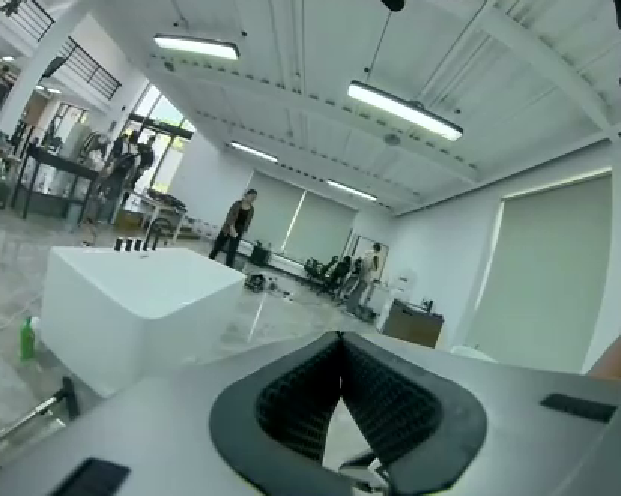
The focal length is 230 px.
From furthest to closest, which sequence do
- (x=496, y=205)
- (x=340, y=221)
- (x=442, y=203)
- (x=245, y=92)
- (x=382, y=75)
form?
(x=340, y=221) > (x=442, y=203) > (x=245, y=92) > (x=496, y=205) > (x=382, y=75)

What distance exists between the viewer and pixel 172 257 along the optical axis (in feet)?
6.087

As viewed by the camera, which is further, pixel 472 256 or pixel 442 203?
pixel 442 203

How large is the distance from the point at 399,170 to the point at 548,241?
105.98 inches

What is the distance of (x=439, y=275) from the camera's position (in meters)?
3.264

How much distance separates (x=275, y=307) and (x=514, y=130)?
12.674ft

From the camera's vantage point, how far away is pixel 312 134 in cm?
375.2

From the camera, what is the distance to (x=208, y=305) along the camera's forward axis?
1501mm

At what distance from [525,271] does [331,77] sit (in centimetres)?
307.3

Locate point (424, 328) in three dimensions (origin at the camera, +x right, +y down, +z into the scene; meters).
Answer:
(1.493, 1.109, 2.758)

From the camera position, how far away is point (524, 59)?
91.1cm

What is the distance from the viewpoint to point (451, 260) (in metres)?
3.092

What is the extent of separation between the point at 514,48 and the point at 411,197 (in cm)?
379.8

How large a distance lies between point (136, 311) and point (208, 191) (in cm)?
468.6

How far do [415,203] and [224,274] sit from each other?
406.8 centimetres

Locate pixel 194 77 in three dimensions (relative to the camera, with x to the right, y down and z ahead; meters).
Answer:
(-1.791, -2.453, 2.690)

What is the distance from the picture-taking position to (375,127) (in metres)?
2.659

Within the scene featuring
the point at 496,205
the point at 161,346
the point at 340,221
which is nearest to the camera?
the point at 161,346

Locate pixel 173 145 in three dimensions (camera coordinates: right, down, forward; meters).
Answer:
(-3.422, -2.432, 4.910)

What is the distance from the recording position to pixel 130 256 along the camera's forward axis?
4.637ft

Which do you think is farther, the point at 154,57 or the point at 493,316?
the point at 154,57

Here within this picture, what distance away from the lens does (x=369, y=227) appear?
16.269 feet

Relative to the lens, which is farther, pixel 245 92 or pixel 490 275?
pixel 245 92
